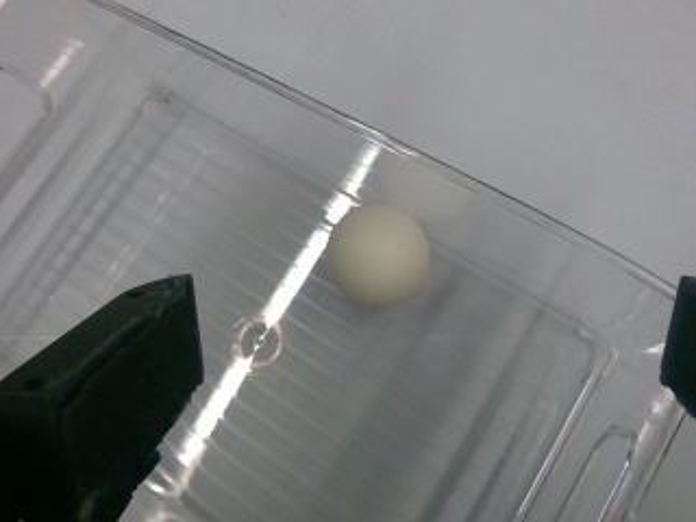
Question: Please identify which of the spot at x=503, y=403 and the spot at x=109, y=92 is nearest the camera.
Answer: spot at x=503, y=403

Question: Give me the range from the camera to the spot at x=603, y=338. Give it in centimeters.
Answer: 18.8

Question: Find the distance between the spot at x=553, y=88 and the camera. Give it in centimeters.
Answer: 21.4

